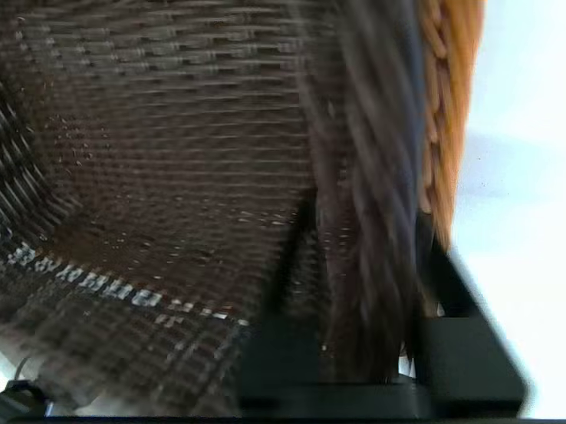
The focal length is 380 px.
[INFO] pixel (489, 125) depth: 0.214 metres
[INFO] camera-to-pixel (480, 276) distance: 0.259 metres
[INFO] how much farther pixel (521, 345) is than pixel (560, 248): 0.044 metres
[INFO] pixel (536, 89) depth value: 0.195 metres
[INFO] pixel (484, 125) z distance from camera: 0.215 metres
